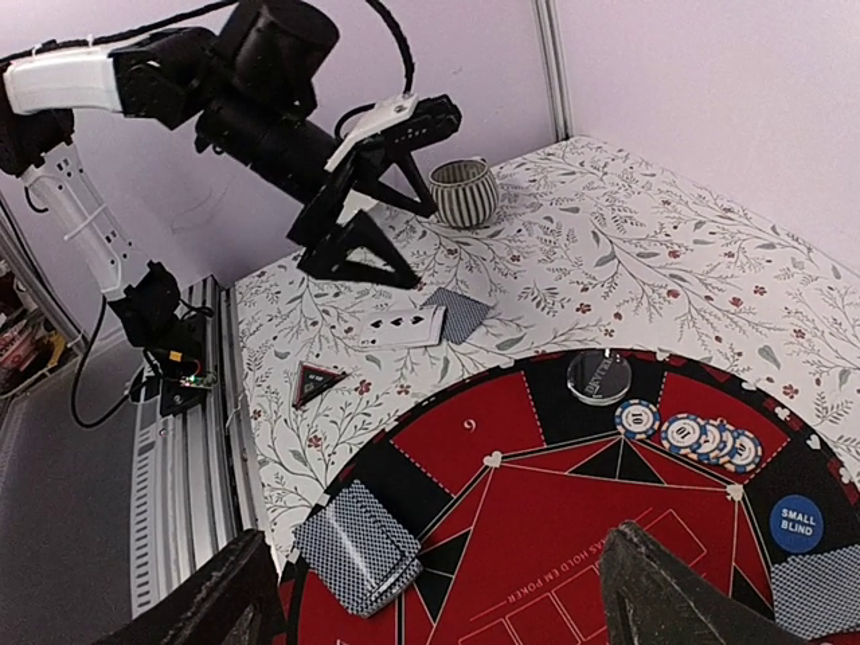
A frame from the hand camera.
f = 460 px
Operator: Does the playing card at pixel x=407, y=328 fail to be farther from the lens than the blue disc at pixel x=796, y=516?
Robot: no
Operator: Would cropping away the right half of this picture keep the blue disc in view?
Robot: no
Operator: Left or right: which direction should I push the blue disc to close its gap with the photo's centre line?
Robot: left
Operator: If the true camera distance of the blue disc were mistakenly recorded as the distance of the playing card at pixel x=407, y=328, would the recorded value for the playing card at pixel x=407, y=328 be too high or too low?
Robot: too low
